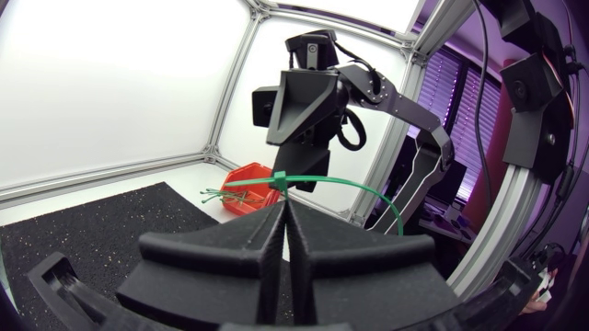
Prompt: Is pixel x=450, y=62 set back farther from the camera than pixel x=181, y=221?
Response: yep

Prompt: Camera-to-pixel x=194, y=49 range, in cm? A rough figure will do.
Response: ~65 cm

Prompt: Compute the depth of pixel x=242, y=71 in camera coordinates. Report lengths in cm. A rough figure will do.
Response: ~91 cm

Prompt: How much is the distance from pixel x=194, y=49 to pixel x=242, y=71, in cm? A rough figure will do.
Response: ~29 cm

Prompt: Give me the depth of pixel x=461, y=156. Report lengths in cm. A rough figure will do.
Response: ~193 cm

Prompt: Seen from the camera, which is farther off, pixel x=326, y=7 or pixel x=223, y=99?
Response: pixel x=223, y=99

